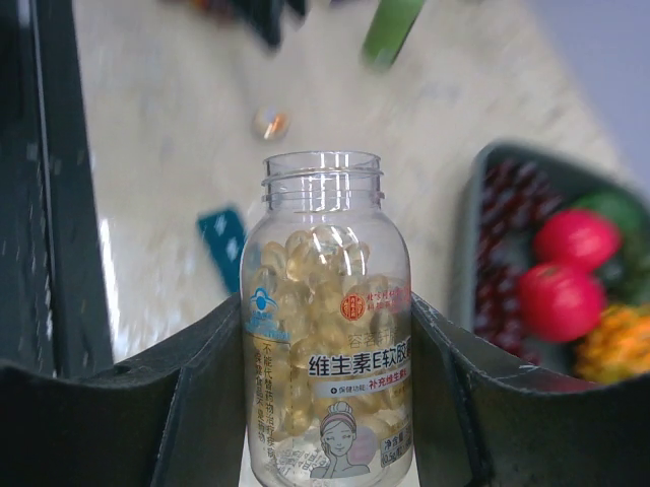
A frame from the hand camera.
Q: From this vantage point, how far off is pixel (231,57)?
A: The camera is 48.2cm from pixel (231,57).
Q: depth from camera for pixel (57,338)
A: Somewhere near 31.9cm.
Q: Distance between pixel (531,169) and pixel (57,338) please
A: My estimate is 51.2cm.
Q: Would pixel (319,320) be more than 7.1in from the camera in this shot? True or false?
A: False.
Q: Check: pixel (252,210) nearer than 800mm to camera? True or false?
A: True.
